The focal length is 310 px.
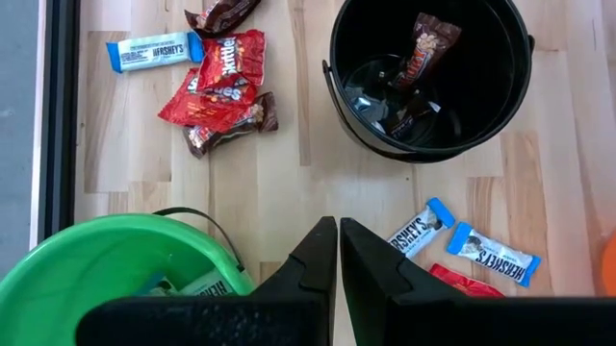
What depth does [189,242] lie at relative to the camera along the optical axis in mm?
184

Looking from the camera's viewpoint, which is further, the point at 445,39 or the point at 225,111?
the point at 225,111

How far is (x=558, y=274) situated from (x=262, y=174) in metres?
0.330

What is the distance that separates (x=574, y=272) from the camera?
0.328m

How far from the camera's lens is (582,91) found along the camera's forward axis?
1.135ft

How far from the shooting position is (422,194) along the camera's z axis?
1.077 ft

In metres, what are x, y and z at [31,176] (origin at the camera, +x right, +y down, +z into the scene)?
(-0.281, 0.000, 0.310)

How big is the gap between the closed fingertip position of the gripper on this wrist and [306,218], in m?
0.213

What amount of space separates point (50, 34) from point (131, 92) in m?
0.093

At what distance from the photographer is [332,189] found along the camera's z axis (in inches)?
12.78

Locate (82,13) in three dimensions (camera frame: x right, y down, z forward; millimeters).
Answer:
(-244, -173, 329)

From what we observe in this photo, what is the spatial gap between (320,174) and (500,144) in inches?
7.81

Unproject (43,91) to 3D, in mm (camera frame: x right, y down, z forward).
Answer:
(-263, -83, 304)

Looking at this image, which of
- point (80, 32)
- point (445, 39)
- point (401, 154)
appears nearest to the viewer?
point (401, 154)

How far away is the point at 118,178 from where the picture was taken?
0.316 metres

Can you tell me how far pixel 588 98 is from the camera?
1.134ft

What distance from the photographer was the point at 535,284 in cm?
32.5

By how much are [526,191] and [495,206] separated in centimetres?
3.9

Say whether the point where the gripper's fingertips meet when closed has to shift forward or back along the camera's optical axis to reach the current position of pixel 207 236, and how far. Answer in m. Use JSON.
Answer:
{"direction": "forward", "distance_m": 0.078}

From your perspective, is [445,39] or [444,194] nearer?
[445,39]

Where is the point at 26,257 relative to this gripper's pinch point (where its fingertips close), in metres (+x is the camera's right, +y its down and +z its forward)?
(-0.175, 0.028, 0.069)

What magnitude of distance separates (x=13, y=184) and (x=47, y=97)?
0.091 m

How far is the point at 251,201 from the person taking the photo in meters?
0.320

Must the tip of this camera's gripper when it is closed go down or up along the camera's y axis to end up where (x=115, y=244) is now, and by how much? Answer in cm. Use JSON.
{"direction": "down", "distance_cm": 3.0}

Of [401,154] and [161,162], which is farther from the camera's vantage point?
[161,162]

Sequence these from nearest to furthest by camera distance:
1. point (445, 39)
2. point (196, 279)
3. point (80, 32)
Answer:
point (445, 39) → point (196, 279) → point (80, 32)

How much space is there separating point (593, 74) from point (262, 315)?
0.469 meters
